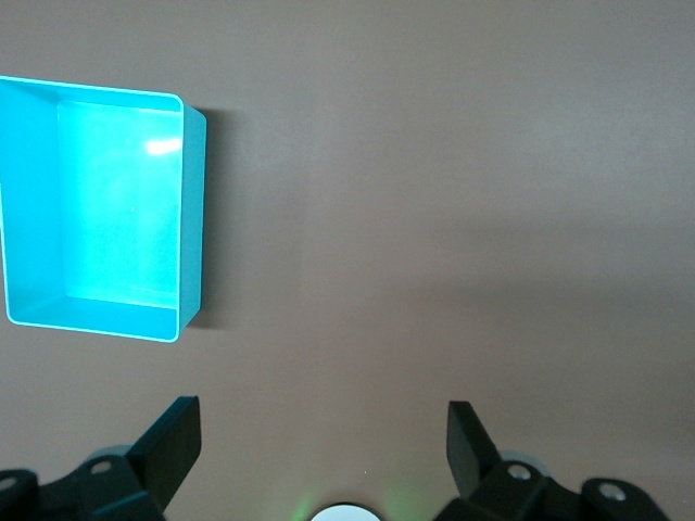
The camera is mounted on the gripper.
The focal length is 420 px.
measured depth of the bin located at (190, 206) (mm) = 574
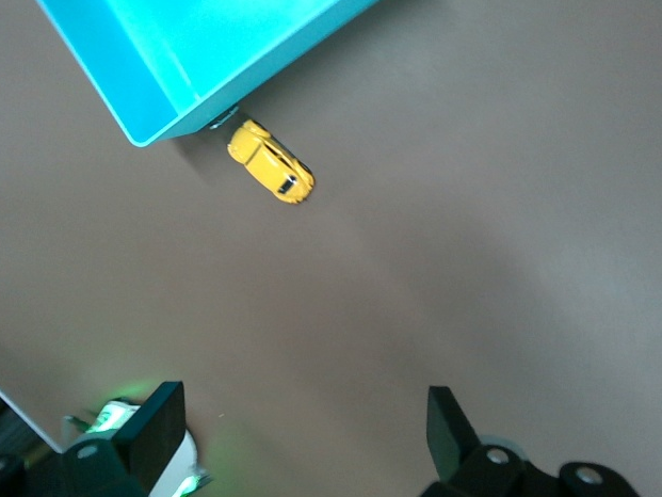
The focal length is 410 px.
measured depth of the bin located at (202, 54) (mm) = 466
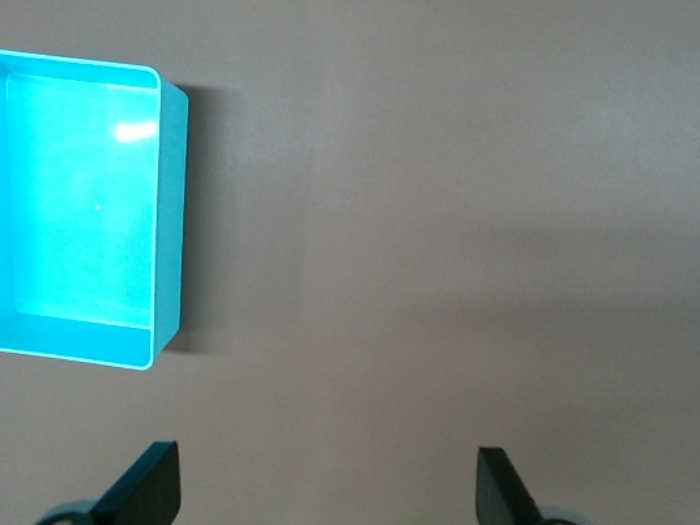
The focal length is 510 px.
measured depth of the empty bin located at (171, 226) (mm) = 595
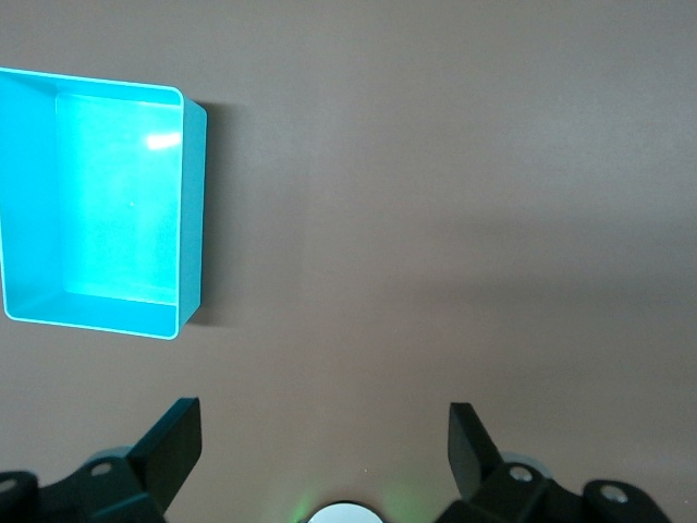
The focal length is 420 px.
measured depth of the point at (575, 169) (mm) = 596
